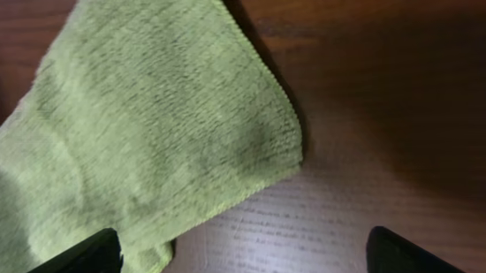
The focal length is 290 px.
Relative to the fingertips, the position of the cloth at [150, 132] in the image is higher.
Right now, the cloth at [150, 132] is 9.5 cm from the gripper tips.
